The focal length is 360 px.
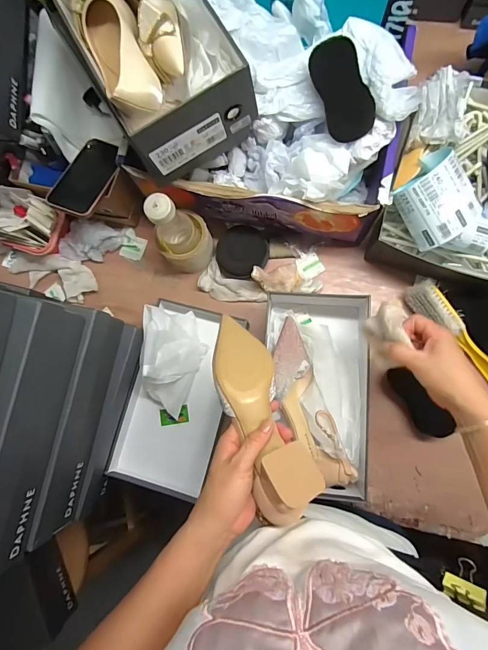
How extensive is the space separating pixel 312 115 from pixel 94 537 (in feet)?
4.447

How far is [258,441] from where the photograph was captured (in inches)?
14.78

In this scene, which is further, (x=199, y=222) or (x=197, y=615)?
(x=199, y=222)

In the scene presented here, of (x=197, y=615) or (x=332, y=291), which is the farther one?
(x=332, y=291)

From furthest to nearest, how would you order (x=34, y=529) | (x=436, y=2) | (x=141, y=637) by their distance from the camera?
1. (x=436, y=2)
2. (x=34, y=529)
3. (x=141, y=637)

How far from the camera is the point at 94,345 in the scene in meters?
0.487

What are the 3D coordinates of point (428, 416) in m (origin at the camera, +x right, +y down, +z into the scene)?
(0.296, 0.146, 0.572)

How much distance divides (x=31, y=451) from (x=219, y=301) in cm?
35.7

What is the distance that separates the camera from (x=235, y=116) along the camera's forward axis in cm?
45.4

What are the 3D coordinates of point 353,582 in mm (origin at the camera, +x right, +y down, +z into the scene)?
(84, 198, 280)

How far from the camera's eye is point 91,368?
48.9 centimetres

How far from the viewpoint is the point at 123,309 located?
0.673m

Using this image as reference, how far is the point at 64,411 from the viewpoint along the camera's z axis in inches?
18.32

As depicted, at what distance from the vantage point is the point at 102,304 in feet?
2.197

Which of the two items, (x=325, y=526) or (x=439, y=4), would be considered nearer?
(x=325, y=526)

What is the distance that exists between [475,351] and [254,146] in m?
0.483

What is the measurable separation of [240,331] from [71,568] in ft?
1.979

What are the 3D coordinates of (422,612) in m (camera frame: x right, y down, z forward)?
(0.118, 0.190, 0.240)

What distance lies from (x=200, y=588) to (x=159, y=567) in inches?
1.71

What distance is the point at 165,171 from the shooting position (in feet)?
1.586

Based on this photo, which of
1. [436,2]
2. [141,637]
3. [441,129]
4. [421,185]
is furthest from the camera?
[436,2]

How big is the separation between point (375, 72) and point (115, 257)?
51.9 centimetres

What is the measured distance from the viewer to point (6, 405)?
1.213 ft
